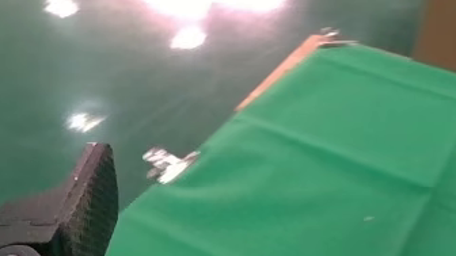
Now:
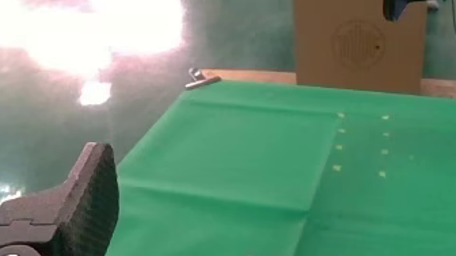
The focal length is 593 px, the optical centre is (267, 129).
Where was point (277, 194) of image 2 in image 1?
[401, 165]
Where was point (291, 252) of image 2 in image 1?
[410, 224]
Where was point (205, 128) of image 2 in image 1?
[336, 86]
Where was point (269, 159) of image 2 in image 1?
[396, 129]
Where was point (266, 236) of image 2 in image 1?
[387, 203]
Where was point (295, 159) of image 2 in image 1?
[422, 135]
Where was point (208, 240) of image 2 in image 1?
[329, 193]
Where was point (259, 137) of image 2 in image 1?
[389, 107]
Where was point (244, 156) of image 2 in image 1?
[372, 121]
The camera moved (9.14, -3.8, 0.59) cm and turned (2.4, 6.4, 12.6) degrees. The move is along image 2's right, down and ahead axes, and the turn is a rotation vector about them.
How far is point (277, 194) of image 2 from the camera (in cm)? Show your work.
Same point in image 1: (401, 165)
Lens distortion: small
Corrected for the turn = (401, 165) rotated by (-2.4, -6.4, -12.6) degrees = (341, 166)
Shift in x = 341 - 277 = 64 px
Pixels from centre = 341 - 267 = 74 px
Depth = (focal length * move right - pixels from centre * move ahead) / shift = (593 * 9.14 - 74 * 0.59) / 64 = (5420.02 - 43.66) / 64 = 5376.36 / 64 = 84.0 cm
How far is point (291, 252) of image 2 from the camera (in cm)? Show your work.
Same point in image 1: (410, 224)
Lens distortion: small
Corrected for the turn = (410, 224) rotated by (-2.4, -6.4, -12.6) degrees = (362, 221)
Shift in x = 362 - 291 = 71 px
Pixels from centre = 362 - 267 = 95 px
Depth = (focal length * move right - pixels from centre * move ahead) / shift = (593 * 9.14 - 95 * 0.59) / 71 = (5420.02 - 56.05) / 71 = 5363.97 / 71 = 75.5 cm
